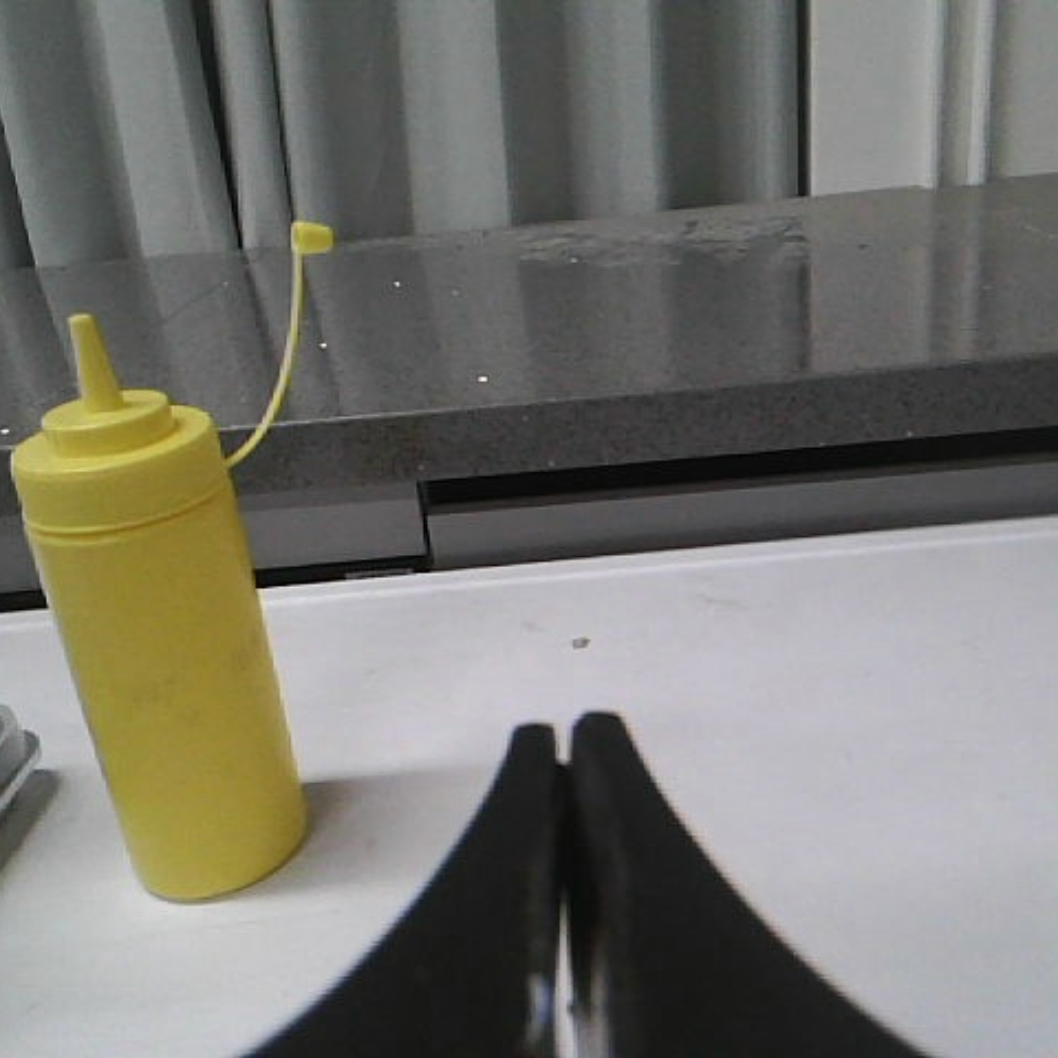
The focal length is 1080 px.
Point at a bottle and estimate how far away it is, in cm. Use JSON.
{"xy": [135, 530], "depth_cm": 33.1}
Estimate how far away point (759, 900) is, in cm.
36.3
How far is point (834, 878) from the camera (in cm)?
36.8
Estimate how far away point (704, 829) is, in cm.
39.7
